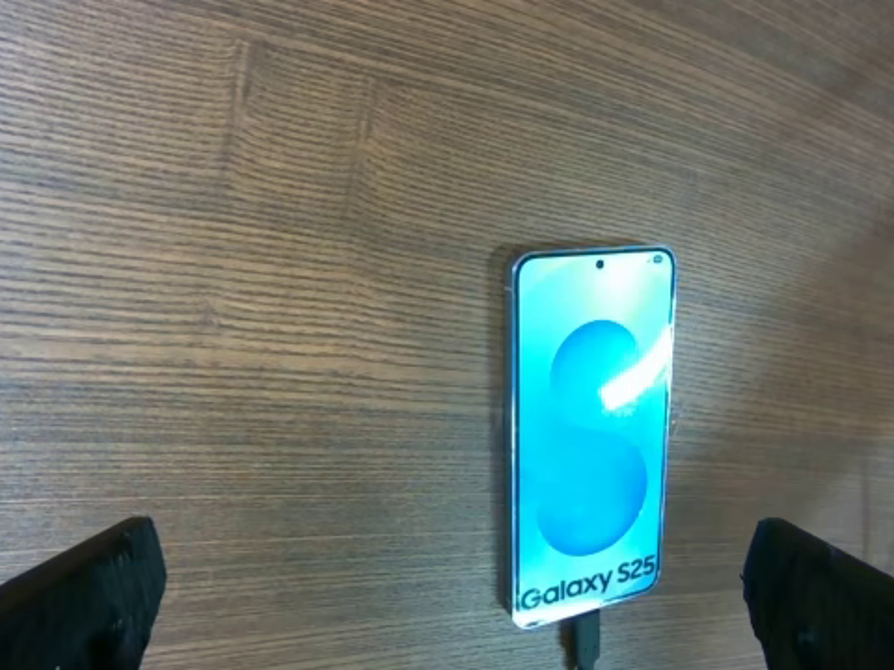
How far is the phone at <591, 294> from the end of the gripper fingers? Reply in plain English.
140 millimeters from the fingertips.
